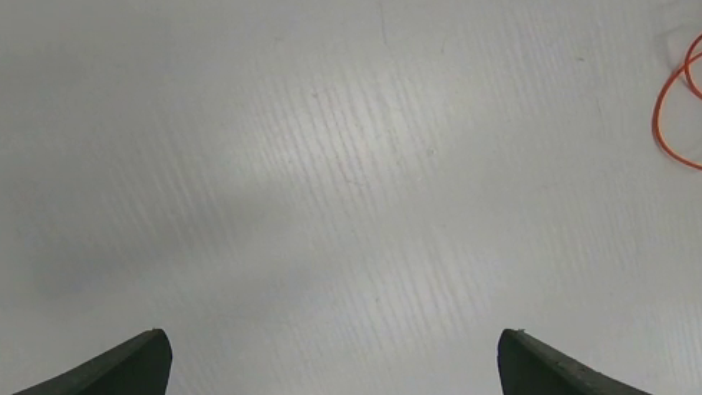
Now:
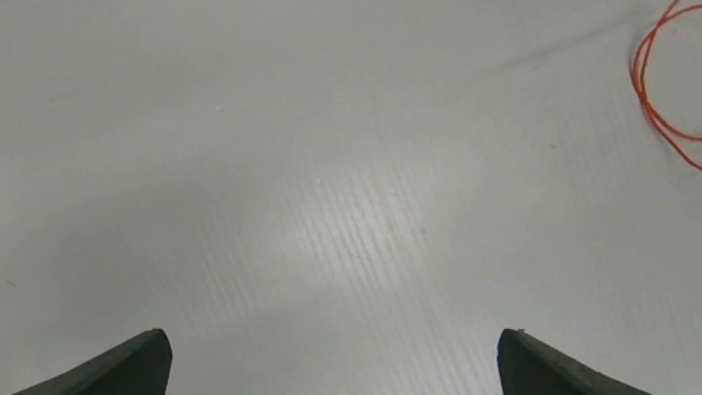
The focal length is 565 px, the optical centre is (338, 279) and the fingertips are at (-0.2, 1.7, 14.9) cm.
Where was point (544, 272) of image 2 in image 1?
[557, 203]
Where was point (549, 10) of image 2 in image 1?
out of view
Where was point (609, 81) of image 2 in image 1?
out of view
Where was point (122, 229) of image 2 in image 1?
[70, 139]
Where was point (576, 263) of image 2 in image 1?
[592, 195]
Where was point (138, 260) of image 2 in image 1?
[93, 179]
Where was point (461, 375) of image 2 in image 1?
[462, 315]
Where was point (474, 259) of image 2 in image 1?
[484, 187]
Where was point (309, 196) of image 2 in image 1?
[300, 108]
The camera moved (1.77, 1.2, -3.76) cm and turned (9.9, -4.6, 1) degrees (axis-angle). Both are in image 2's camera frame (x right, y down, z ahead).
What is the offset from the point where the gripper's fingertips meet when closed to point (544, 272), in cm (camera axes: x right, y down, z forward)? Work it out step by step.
Match in image 1: (557, 203)
Lens distortion: small
Corrected for the turn = (557, 203) rotated by (-9.9, 4.6, -1) degrees = (608, 296)
Shift in x = 608 - 544 = 64 px
Pixels from centre = 608 - 338 = 270 px
Depth = (focal length × move right - pixels from centre × move ahead) / shift = (565 × 1.77 - 270 × (-3.76)) / 64 = (1000.05 - (-1015.2)) / 64 = 2015.25 / 64 = 31.5 cm
Right of the camera = (x - centre x) × depth / focal length = (544 - 338) × 31.5 / 565 = 11.5 cm
Down from the camera = (y - centre y) × depth / focal length = (272 - 279) × 31.5 / 565 = -0.4 cm
From the fingertips = (right, down, depth) - fingertips = (11.5, -0.4, 31.5) - (-0.2, 1.7, 14.9) = (11.7, -2.1, 16.6) cm
Would closing now pinch that exact spot? no
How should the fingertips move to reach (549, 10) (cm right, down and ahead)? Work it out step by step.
Match in image 1: out of view, so can't triangulate
Estimated depth ≈ 30.5 cm
Right of the camera = (x - centre x) × depth / focal length = (549 - 338) × 30.5 / 565 = 11.4 cm
Down from the camera = (y - centre y) × depth / focal length = (10 - 279) × 30.5 / 565 = -14.5 cm
From the fingertips = (right, down, depth) - fingertips = (11.4, -14.5, 30.5) - (-0.2, 1.7, 14.9) = (11.6, -16.2, 15.6) cm
Would closing now pinch that exact spot? no
